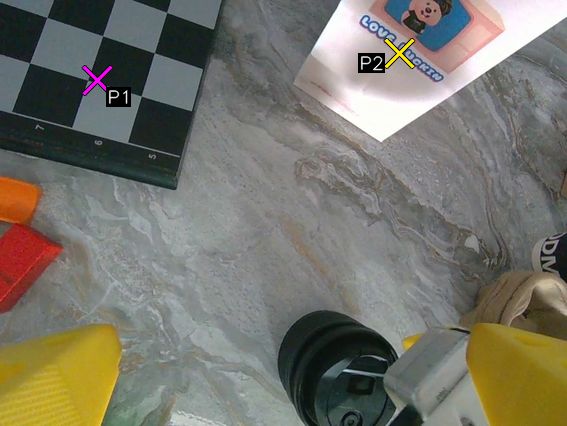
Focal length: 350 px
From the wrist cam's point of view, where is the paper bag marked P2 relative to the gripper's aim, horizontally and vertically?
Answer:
82 mm right / 68 mm up
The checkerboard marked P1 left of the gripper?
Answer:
Yes
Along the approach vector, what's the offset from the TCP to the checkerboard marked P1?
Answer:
Around 215 mm
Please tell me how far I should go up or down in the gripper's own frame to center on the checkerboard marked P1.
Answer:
50 mm up
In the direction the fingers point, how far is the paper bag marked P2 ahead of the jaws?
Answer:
Around 227 mm
